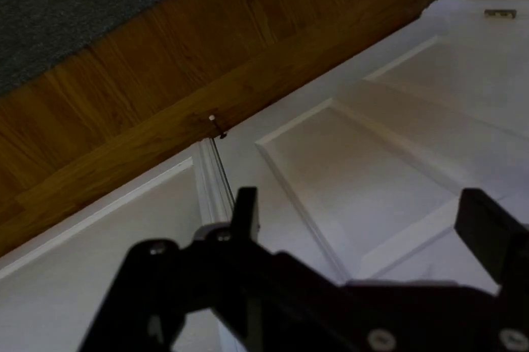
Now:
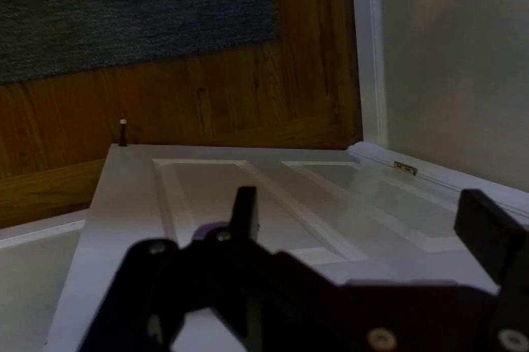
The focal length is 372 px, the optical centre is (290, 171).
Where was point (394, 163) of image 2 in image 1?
[486, 12]
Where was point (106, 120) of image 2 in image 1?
[172, 59]
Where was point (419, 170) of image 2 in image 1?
[517, 10]
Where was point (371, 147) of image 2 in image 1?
[451, 4]
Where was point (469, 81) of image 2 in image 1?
out of view
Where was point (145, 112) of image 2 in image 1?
[204, 40]
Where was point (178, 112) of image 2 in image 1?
[234, 29]
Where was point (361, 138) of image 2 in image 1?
out of view
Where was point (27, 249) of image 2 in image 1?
[152, 195]
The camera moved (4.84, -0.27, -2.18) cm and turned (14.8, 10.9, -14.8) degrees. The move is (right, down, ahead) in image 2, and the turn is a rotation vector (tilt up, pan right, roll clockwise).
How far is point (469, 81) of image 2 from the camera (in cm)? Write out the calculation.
In image 1: out of view, so can't triangulate
Estimated depth ≈ 95.0 cm
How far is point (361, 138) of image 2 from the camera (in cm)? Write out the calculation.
In image 1: out of view, so can't triangulate
Estimated depth ≈ 145.6 cm
